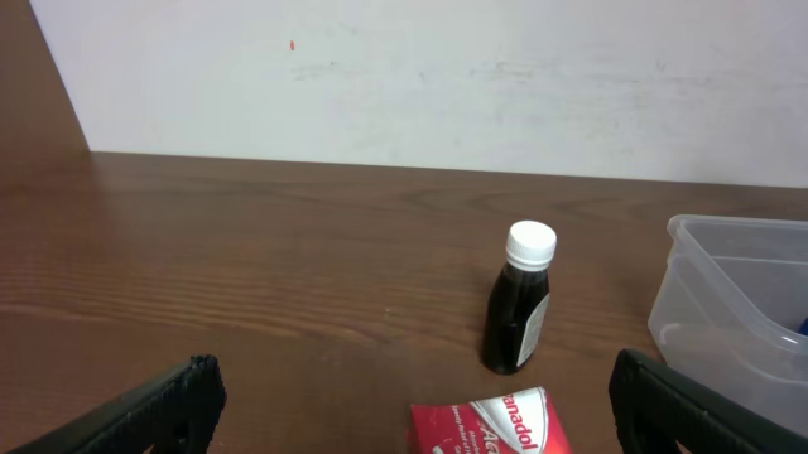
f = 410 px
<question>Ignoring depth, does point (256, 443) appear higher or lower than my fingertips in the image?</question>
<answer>Point (256, 443) is lower in the image.</answer>
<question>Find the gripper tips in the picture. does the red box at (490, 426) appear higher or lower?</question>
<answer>The red box at (490, 426) is lower in the picture.</answer>
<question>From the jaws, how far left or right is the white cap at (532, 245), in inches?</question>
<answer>Probably 3.0 inches to the right.</answer>
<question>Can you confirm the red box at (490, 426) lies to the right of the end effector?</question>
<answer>Yes.</answer>
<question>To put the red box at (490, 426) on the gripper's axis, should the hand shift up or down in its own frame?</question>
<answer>Move the gripper down.</answer>
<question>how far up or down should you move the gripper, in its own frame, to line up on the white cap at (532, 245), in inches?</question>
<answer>It's 1.9 inches down in the gripper's frame.</answer>
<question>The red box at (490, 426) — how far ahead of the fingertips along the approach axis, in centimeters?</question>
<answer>8.5 centimeters.</answer>
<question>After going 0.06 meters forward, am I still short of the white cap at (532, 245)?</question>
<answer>Yes.</answer>
